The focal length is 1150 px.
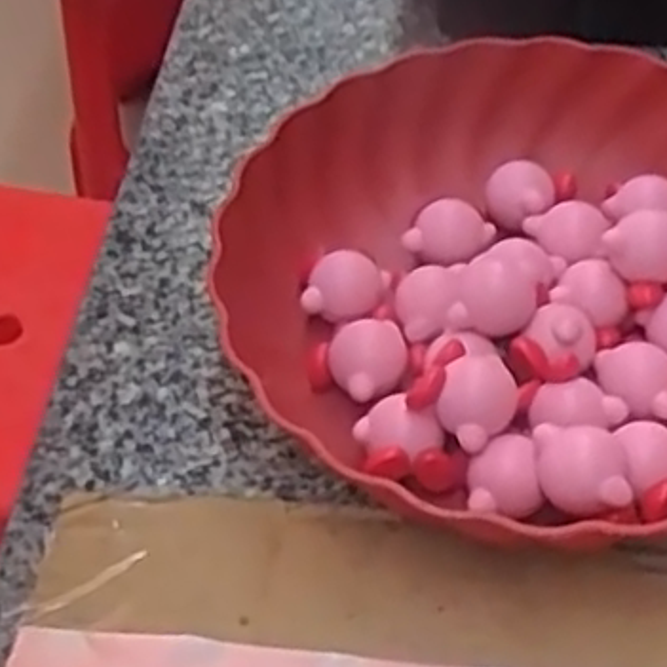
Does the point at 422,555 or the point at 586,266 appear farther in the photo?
the point at 586,266

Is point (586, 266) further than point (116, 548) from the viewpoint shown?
Yes

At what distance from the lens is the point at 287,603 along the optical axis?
0.375 metres

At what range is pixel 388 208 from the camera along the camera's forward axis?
48.9 centimetres

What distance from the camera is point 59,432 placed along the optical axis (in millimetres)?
429

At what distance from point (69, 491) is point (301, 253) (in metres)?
0.128

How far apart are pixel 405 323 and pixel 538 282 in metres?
0.052

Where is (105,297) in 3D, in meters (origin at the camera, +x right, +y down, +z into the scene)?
(-0.093, -0.015, 0.471)

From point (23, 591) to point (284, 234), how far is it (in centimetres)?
16.6

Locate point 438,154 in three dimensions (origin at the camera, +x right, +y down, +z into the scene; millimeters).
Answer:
(45, -78, 500)

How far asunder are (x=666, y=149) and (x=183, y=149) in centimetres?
21.5

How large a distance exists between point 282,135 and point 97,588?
0.637ft

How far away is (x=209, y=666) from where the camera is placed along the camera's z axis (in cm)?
35.9

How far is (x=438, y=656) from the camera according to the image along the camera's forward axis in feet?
1.194

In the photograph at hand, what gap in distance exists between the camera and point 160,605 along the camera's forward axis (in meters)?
0.373

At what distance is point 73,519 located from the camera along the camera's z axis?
0.403 metres

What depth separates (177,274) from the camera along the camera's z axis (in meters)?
0.478

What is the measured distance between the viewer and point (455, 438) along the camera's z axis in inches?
15.56

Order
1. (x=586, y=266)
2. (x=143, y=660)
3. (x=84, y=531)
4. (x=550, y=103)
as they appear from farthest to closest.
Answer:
1. (x=550, y=103)
2. (x=586, y=266)
3. (x=84, y=531)
4. (x=143, y=660)

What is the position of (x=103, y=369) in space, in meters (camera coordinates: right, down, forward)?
(-0.089, 0.014, 0.447)

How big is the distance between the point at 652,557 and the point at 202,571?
15.2cm

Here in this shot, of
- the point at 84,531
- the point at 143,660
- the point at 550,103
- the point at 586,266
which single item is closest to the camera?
the point at 143,660

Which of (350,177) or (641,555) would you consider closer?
(641,555)
